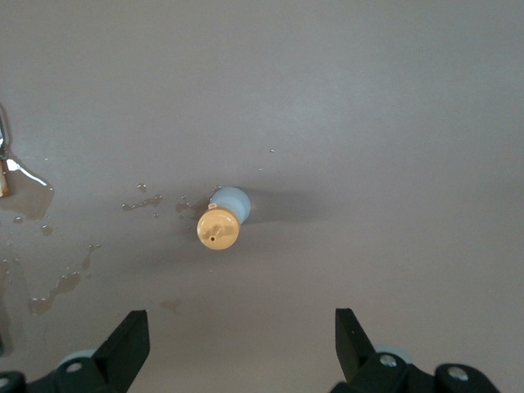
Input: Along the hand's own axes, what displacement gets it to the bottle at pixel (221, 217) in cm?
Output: It needs 3.9 cm to the left, 1.0 cm up and 22.7 cm forward.
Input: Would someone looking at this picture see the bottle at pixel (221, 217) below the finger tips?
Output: No.
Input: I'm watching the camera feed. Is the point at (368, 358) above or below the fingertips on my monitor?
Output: The point at (368, 358) appears below the fingertips in the 2D image.
